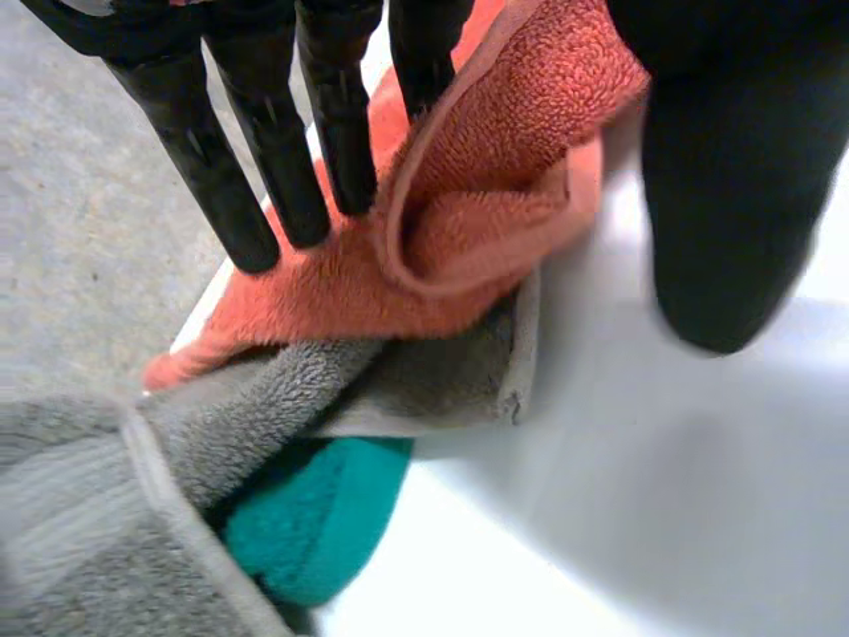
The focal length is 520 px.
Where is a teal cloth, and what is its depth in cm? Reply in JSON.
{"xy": [320, 519], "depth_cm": 15.3}
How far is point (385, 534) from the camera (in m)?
0.16
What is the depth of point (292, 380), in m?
0.17
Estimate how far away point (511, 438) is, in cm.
14.6
